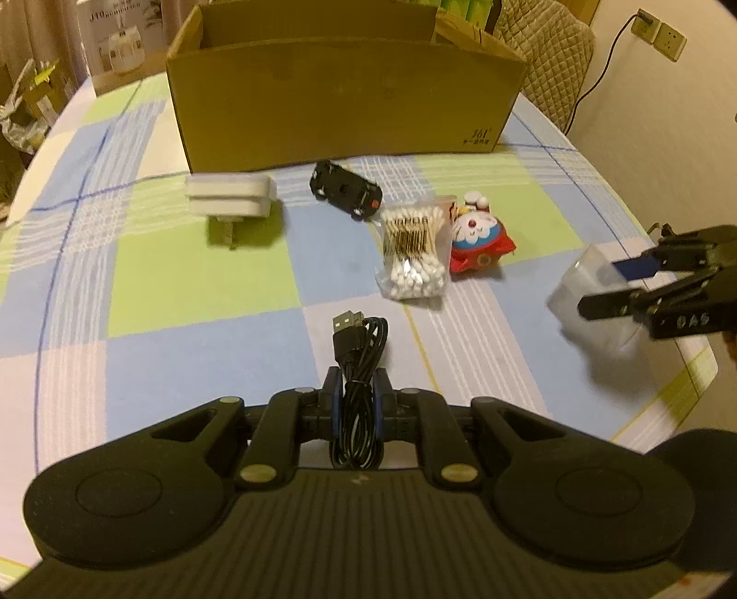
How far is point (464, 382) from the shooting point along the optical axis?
216mm

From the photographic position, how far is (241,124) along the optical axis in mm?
249

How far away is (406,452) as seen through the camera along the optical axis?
185mm

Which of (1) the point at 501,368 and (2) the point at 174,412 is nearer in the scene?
(2) the point at 174,412

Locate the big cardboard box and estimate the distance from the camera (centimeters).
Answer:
[341, 102], 26.0 centimeters

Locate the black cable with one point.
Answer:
(357, 369)

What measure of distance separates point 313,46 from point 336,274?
17.6cm

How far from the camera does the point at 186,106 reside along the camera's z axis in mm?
215

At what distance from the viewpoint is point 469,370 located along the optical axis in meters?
0.221

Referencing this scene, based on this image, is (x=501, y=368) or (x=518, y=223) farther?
(x=518, y=223)

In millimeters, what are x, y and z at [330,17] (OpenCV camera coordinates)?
(-38, -357, 340)

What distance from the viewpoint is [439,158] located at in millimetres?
345

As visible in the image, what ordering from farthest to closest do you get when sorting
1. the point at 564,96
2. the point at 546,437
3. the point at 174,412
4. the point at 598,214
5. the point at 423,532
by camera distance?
the point at 564,96
the point at 598,214
the point at 174,412
the point at 546,437
the point at 423,532

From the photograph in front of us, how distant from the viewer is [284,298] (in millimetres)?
233

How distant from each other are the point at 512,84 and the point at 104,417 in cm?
45.0

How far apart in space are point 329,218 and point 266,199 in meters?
0.063

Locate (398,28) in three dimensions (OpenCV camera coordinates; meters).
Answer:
(0.054, -0.369, 0.374)

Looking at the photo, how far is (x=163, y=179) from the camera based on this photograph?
0.924 feet

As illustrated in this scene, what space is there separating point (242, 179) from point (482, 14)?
2.153 feet
